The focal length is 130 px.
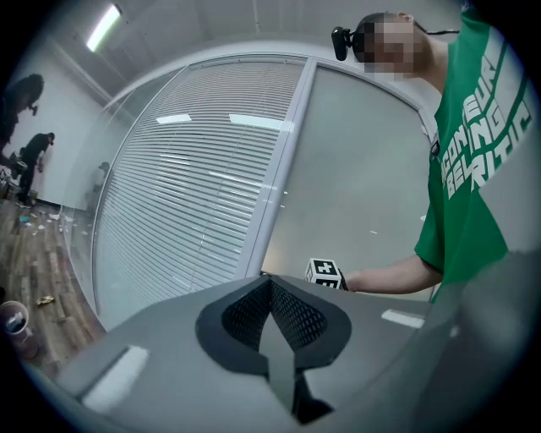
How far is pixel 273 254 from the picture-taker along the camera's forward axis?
1.304 feet

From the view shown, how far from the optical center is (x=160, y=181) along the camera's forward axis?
440 millimetres

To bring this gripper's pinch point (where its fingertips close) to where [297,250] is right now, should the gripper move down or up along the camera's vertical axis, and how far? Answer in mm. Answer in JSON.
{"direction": "down", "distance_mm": 61}

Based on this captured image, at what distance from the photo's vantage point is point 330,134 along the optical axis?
1.465ft

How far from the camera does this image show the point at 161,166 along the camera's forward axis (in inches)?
17.73

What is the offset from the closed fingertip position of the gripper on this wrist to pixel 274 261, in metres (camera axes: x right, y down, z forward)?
(0.001, 0.097, 0.283)

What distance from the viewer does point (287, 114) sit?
42.7cm

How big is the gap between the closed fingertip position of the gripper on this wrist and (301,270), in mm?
310

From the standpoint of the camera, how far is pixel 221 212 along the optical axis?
0.40m

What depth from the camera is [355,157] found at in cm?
42.5

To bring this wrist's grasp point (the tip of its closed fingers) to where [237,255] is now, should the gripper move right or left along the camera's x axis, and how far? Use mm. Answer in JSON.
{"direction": "left", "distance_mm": 114}

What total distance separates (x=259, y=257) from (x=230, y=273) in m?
0.11

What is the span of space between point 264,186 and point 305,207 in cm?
15.1

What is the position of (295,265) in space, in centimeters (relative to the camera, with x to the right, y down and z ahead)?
(7.6, 16.3, 38.5)

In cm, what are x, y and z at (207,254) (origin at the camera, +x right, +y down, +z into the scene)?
(-21.0, 13.2, 38.3)

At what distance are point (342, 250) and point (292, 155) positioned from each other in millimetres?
362

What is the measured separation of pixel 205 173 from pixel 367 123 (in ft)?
2.48

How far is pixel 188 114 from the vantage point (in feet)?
1.59

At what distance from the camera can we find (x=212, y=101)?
0.49 meters

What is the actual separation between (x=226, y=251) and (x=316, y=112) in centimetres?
68.5

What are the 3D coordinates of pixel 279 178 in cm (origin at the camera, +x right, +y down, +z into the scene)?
(2.5, -11.1, 38.5)

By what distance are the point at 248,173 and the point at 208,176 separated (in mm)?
150
